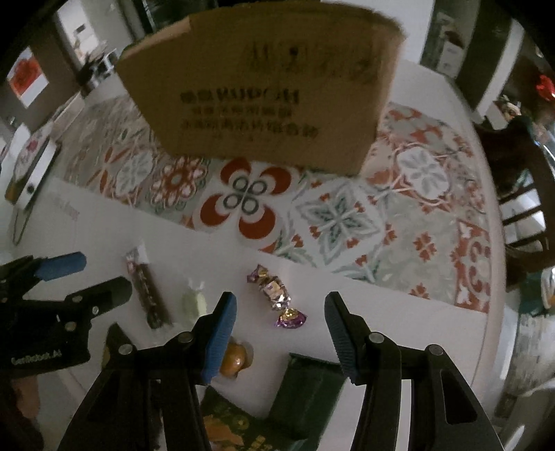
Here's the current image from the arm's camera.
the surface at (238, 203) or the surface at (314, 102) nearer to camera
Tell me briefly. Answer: the surface at (314, 102)
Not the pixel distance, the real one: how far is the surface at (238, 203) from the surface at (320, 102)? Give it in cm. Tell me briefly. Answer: Somewhere around 11.7 cm.
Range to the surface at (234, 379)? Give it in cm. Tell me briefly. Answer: Estimated at 14.2 cm.
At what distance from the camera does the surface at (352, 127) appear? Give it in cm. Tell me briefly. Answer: 13.7 cm or so.
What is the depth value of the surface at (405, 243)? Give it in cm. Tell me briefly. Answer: About 17.2 cm.
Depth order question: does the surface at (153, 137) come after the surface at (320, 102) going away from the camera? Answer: Yep
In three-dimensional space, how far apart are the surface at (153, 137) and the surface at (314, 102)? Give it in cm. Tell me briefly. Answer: 26.1 cm
